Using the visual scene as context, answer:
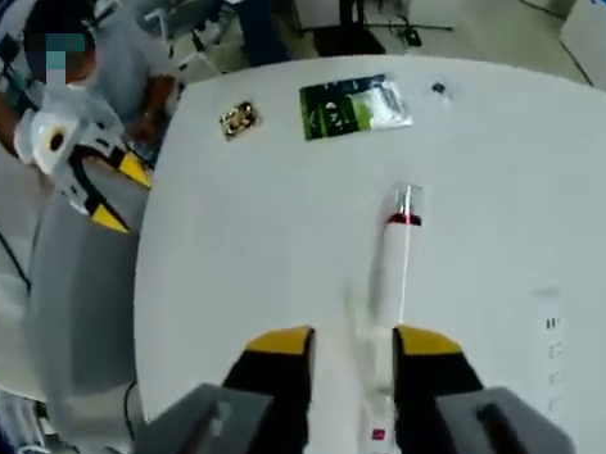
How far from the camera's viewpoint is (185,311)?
0.335m

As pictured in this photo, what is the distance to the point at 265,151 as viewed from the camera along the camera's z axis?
0.384m

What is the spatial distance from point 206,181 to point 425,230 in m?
0.320

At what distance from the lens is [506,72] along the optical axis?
0.352m

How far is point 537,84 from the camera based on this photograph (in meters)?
0.331

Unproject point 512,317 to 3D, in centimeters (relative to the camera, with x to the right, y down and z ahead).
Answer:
(25.1, 12.0, 24.4)

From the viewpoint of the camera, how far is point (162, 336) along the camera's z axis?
1.086 ft

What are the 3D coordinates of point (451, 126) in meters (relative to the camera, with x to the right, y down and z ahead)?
(0.219, -0.151, 0.338)

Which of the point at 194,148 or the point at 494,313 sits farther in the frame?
the point at 194,148

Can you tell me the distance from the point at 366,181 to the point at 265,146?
160 millimetres

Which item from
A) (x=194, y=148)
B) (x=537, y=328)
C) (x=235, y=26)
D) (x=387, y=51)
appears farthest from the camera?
(x=235, y=26)

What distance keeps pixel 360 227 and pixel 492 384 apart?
0.267 metres

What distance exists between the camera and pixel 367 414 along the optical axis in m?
0.231

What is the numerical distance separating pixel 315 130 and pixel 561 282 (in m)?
0.427

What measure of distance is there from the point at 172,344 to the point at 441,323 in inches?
13.90

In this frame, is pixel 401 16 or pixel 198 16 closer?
pixel 198 16

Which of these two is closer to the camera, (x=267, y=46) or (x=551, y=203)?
(x=551, y=203)

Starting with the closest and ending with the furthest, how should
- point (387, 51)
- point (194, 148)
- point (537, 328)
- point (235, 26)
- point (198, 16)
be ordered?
point (537, 328)
point (194, 148)
point (198, 16)
point (387, 51)
point (235, 26)

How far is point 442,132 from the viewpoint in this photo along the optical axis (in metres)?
0.338

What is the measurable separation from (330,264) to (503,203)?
0.816 ft

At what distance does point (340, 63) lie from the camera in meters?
0.419

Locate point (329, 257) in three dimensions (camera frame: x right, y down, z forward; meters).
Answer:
(0.031, 0.036, 0.319)

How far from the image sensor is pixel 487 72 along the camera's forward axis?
1.177 ft
